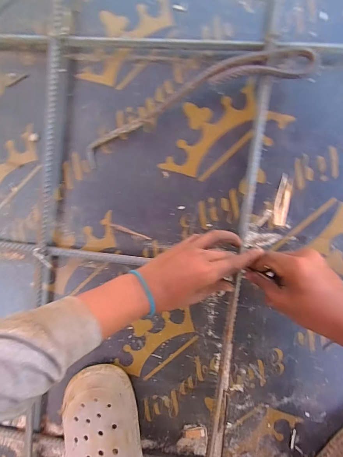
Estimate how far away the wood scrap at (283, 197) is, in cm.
42.8
